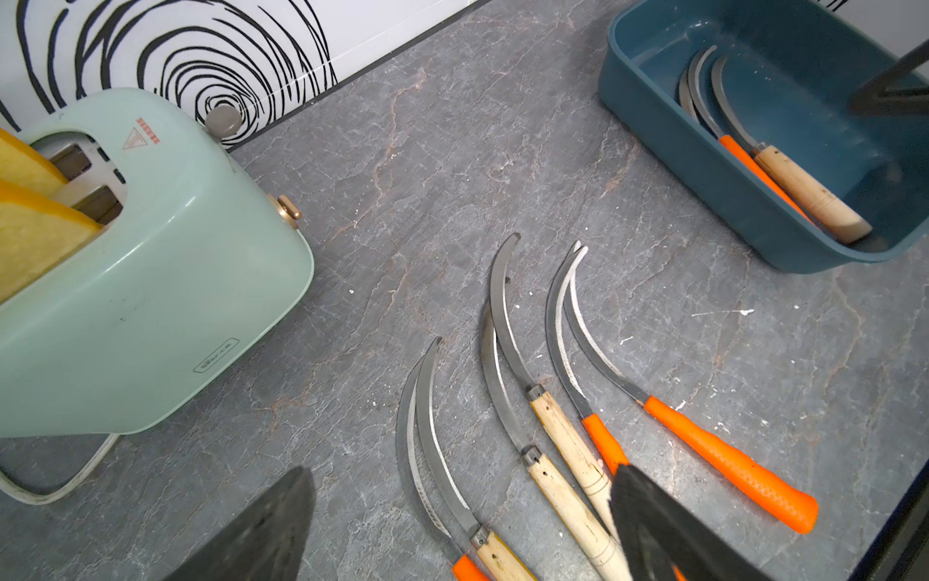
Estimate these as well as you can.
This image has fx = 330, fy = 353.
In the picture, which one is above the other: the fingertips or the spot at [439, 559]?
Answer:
The fingertips appear above the spot at [439, 559] in the picture.
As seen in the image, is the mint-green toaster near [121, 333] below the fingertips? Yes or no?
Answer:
No.
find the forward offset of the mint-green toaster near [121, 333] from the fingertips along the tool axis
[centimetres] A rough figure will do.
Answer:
11 centimetres from the fingertips.
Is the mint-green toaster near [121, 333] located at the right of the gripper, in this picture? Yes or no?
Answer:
no
